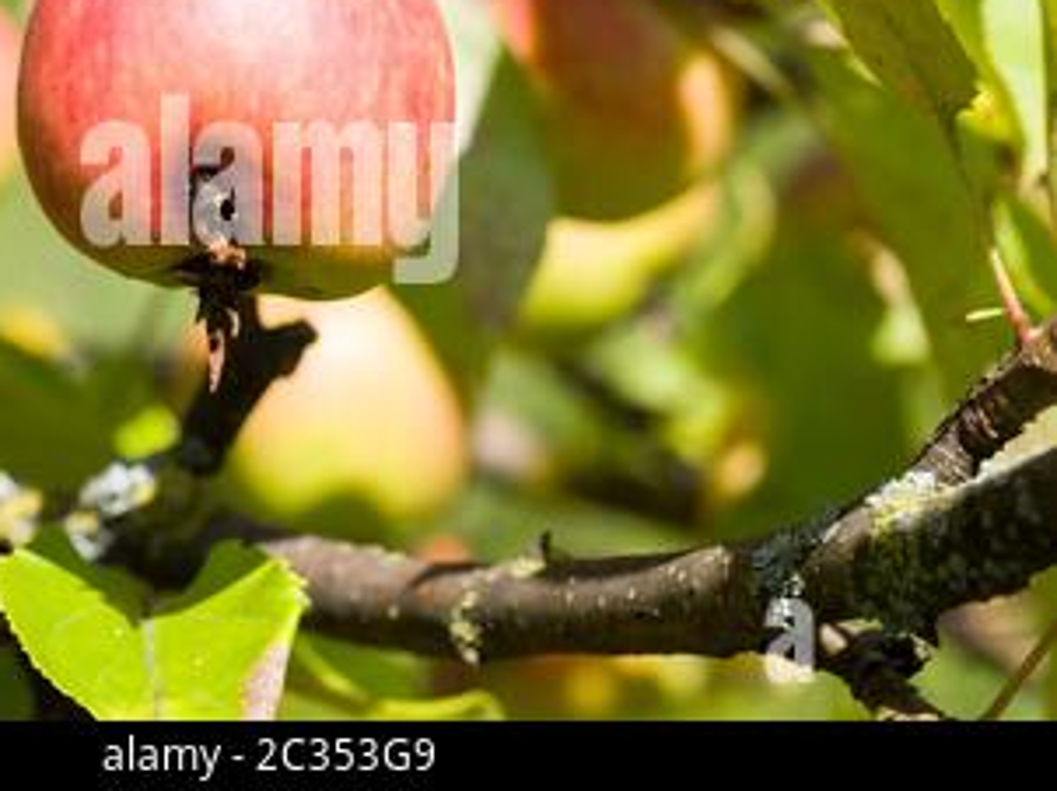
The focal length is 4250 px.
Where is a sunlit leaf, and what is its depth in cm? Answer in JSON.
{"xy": [155, 631], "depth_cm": 58.9}
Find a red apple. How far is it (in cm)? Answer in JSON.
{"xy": [246, 75], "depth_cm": 55.0}
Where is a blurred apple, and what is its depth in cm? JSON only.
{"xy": [607, 57], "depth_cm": 80.6}
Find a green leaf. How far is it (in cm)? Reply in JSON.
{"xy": [484, 190], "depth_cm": 72.6}
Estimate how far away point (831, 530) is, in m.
0.543
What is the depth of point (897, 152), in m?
0.701
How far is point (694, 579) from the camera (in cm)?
56.0
